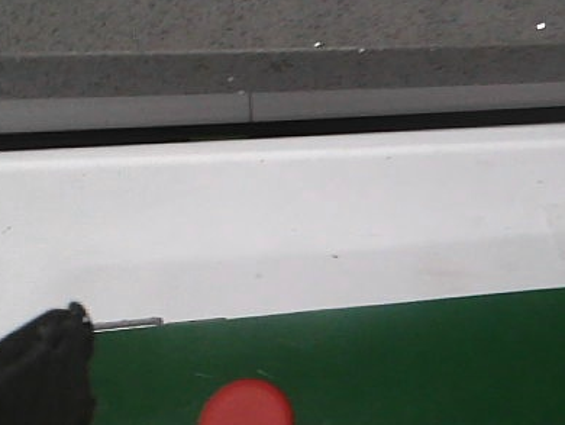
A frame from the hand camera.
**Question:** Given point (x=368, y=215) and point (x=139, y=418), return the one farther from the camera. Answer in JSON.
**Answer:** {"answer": "point (x=368, y=215)"}

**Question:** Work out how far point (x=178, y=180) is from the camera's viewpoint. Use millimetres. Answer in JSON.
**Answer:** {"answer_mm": 530}

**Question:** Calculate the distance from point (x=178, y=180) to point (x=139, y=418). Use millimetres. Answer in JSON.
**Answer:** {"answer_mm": 206}

